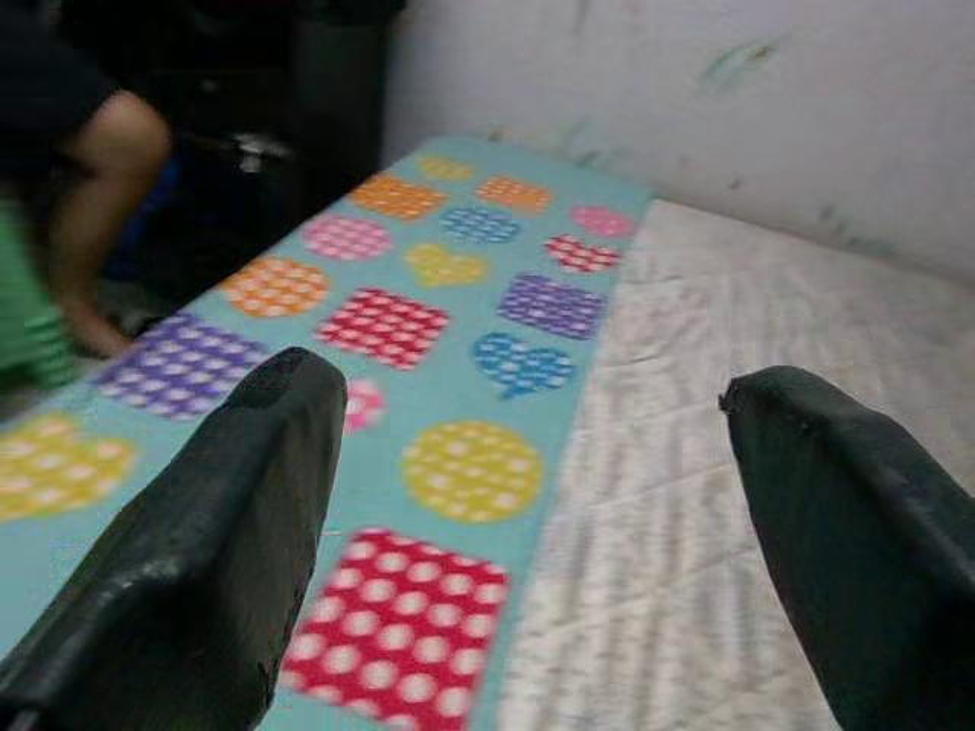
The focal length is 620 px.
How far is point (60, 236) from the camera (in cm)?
101.0
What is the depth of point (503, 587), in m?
0.497
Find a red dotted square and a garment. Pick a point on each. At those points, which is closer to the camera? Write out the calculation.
Red dotted square: at (390, 646), depth ≈ 44.2 cm
Garment: at (52, 90), depth ≈ 88.2 cm
Comparison: 44.2 < 88.2
Closer: red dotted square
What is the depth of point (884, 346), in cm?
93.4
